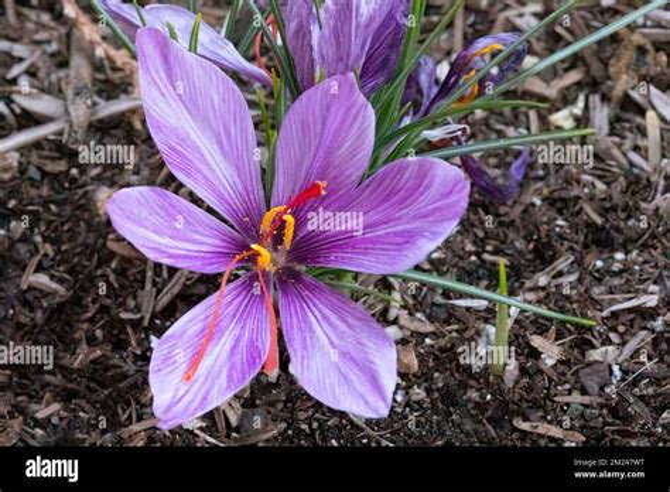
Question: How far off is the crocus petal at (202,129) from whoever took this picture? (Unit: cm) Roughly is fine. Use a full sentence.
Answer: Along the camera's viewing axis, the crocus petal at (202,129) is 28 cm out.

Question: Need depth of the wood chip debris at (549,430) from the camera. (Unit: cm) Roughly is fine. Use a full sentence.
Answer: The camera sees the wood chip debris at (549,430) at a depth of 34 cm.

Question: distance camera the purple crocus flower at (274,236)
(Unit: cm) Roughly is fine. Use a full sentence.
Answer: Seen from the camera, the purple crocus flower at (274,236) lies at a depth of 30 cm.

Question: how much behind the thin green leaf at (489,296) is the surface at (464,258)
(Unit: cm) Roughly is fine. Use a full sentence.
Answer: Relative to the thin green leaf at (489,296), the surface at (464,258) is further back by 7 cm.

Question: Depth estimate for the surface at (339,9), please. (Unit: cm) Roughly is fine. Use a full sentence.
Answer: The surface at (339,9) appears at a camera distance of 28 cm.

